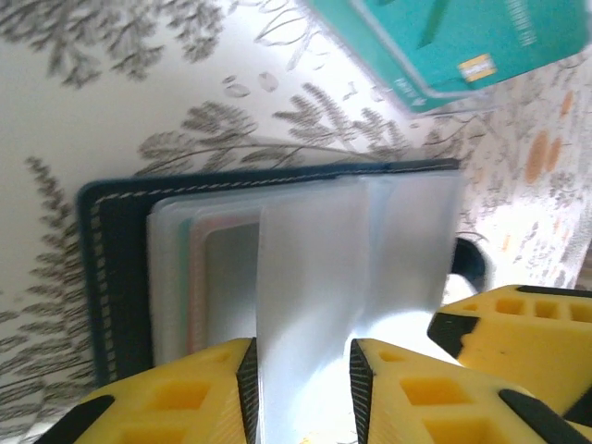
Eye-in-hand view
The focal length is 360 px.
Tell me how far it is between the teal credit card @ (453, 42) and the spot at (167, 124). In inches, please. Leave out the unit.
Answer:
3
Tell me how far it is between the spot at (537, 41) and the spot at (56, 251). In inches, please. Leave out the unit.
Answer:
5
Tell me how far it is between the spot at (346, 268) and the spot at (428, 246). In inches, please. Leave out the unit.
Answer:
2
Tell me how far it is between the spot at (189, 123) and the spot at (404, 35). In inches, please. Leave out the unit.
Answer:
3
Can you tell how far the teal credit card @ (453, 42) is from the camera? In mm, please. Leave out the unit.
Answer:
106
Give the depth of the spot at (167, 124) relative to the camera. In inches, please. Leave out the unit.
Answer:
3
